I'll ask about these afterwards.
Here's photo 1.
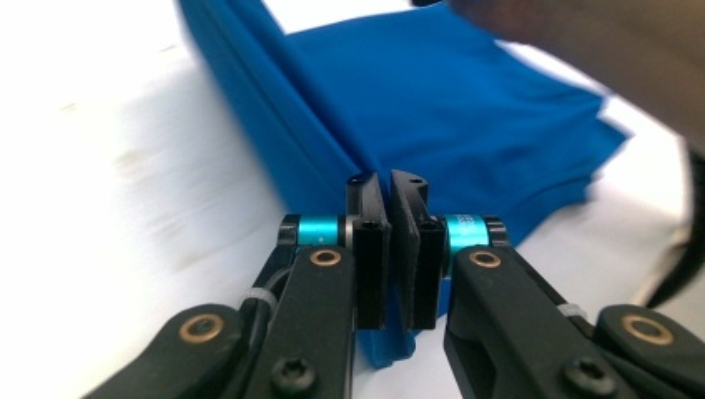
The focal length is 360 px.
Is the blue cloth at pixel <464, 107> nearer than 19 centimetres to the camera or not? no
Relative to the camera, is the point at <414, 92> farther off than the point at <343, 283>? yes
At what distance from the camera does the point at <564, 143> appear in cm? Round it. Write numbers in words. twenty-six centimetres
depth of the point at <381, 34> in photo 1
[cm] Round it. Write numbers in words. twenty-nine centimetres
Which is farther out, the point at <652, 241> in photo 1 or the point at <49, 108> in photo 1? the point at <652, 241> in photo 1
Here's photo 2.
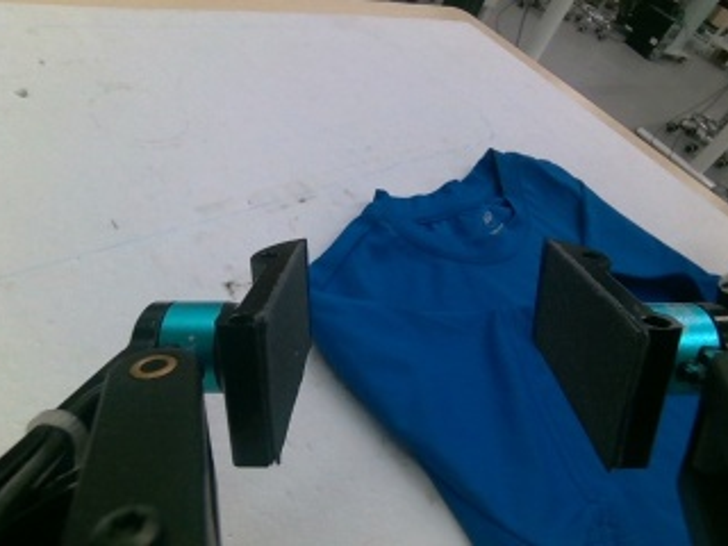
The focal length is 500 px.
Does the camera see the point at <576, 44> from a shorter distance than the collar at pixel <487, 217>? no
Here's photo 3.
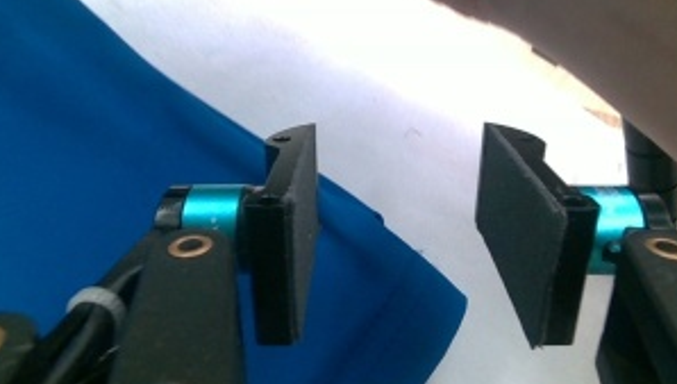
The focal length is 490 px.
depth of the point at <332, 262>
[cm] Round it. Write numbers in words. sixteen centimetres
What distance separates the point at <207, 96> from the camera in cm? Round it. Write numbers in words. eighteen centimetres
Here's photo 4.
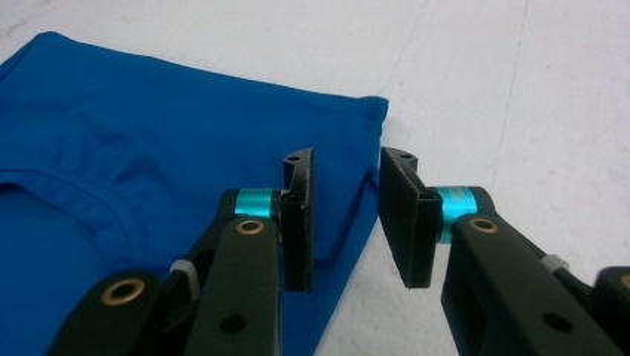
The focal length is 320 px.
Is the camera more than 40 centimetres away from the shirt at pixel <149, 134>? no
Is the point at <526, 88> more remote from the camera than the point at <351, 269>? yes
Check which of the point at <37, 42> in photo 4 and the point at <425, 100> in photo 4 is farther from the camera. the point at <37, 42> in photo 4
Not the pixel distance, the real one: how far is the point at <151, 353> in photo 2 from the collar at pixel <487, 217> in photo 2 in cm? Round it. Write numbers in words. twenty-seven centimetres
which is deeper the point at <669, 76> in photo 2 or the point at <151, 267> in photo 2 the point at <669, 76> in photo 2
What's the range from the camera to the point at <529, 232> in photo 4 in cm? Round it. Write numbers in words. fourteen centimetres
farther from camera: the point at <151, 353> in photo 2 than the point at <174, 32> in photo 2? no
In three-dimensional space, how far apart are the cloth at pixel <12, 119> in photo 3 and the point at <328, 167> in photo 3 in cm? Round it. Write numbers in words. ten centimetres
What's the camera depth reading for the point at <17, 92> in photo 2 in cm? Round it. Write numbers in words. twenty-six centimetres
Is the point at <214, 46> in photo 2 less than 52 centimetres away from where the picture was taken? yes
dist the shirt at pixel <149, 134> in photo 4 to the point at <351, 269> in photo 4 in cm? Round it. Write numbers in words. fifteen centimetres
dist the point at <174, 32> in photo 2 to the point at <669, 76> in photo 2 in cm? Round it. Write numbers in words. four hundred eighteen centimetres
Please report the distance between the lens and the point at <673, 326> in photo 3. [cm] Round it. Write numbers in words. six centimetres
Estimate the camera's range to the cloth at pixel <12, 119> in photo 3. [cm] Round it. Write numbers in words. fifteen centimetres
